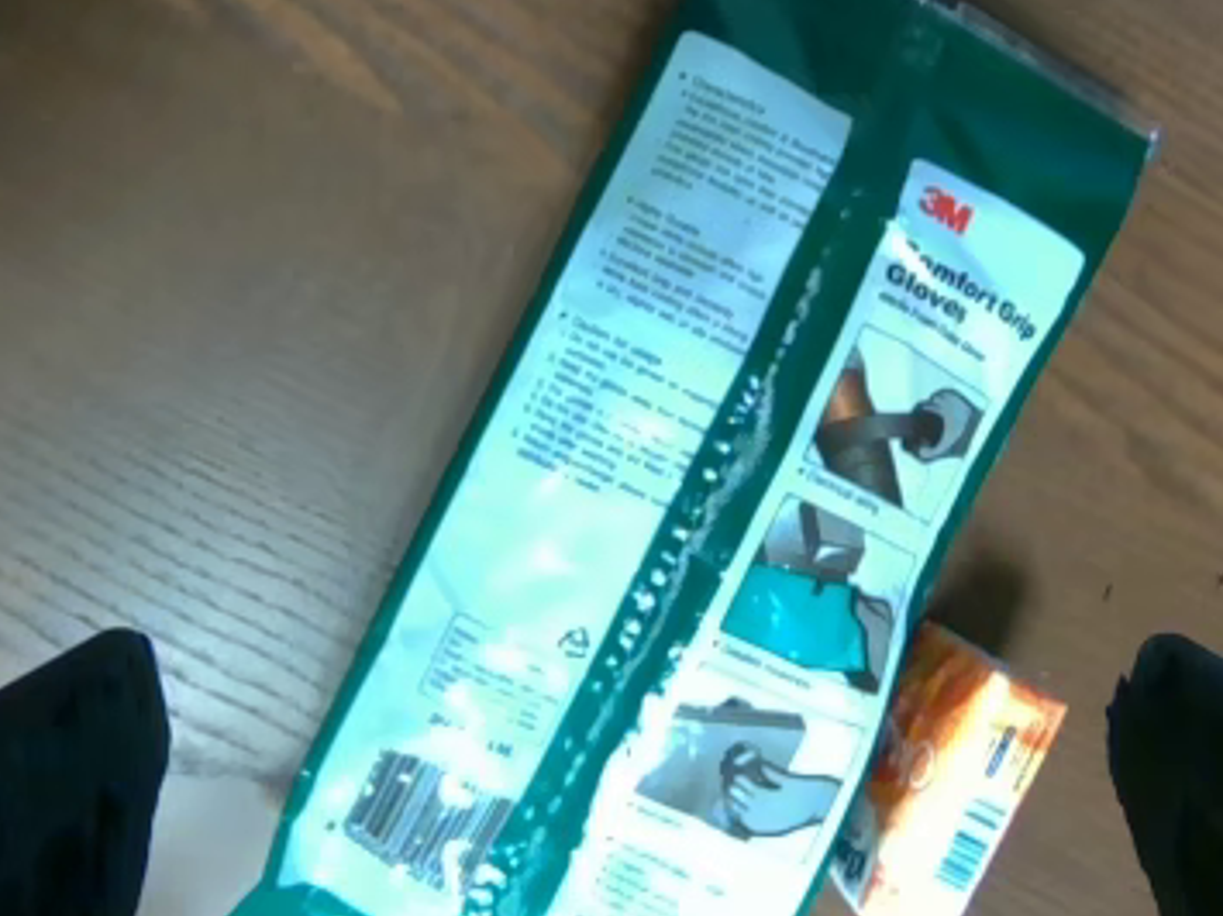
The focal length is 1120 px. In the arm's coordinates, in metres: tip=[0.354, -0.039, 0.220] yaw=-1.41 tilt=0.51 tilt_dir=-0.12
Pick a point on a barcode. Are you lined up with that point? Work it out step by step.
Barcode: pixel (422, 817)
Where the gripper would land: (516, 457)
Error right in the image ≈ -0.023 m
Error up in the image ≈ -0.091 m
Image right, in the arm's axes = (cos(yaw), sin(yaw)) = (cos(-1.41), sin(-1.41)) = (0.160, -0.987)
Image up, in the arm's axes = (-sin(yaw), cos(yaw)) = (0.987, 0.160)
Move = error right × image right + error up × image up = -0.023 × (0.160, -0.987) + (-0.091) × (0.987, 0.160) = (-0.093, 0.008) m
Target = tip + move = (0.354, -0.039) + (-0.093, 0.008) = (0.261, -0.031) m
Length of the move = √((-0.093)² + 0.008²) = 0.093 m
Lined up (within 0.02 m)? 0.093 ≥ 0.02, so no
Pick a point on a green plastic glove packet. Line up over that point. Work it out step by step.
Green plastic glove packet: pixel (590, 759)
Where the gripper would land: (516, 457)
Error right in the image ≈ 0.019 m
Error up in the image ≈ -0.076 m
Image right, in the arm's axes = (cos(yaw), sin(yaw)) = (cos(-1.41), sin(-1.41)) = (0.160, -0.987)
Image up, in the arm's axes = (-sin(yaw), cos(yaw)) = (0.987, 0.160)
Move = error right × image right + error up × image up = 0.019 × (0.160, -0.987) + (-0.076) × (0.987, 0.160) = (-0.072, -0.031) m
Target = tip + move = (0.354, -0.039) + (-0.072, -0.031) = (0.282, -0.070) m
Length of the move = √((-0.072)² + (-0.031)²) = 0.078 m
Lined up before the move (within 0.02 m)? 0.078 ≥ 0.02, so no
